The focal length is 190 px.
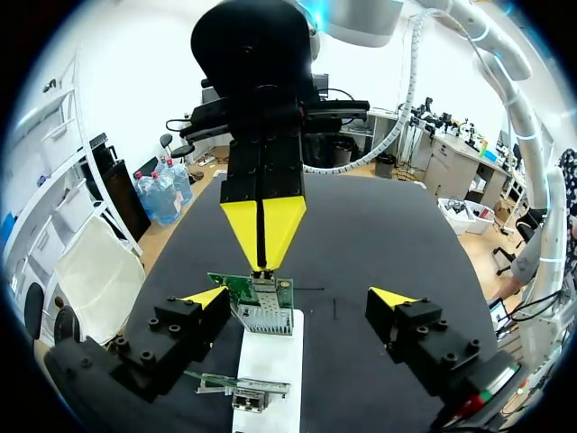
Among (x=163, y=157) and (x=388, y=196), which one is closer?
(x=388, y=196)

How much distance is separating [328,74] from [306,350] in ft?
9.31

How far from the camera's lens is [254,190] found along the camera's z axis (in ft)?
0.33

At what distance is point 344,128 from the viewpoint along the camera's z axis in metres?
2.25

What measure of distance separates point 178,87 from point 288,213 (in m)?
2.94

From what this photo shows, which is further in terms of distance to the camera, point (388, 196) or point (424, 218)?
point (388, 196)

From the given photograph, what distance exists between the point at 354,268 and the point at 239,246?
21.4cm

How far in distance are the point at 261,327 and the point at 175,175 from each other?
1772 mm

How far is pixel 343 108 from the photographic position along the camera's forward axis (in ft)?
0.36

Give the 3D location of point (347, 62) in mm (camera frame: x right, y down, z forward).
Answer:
(681, -2141, 1843)

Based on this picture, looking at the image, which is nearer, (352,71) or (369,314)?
(369,314)

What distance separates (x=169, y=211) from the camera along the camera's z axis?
1457 mm

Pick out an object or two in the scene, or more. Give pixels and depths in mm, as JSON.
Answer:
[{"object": "holder", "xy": [266, 356], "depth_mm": 193}]

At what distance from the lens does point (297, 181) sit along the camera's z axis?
0.10 metres

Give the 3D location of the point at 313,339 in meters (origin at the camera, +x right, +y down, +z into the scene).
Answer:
(0.022, 0.161, 0.220)

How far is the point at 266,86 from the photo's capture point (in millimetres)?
104

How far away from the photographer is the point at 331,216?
1.349ft

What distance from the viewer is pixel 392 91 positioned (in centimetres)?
197.9
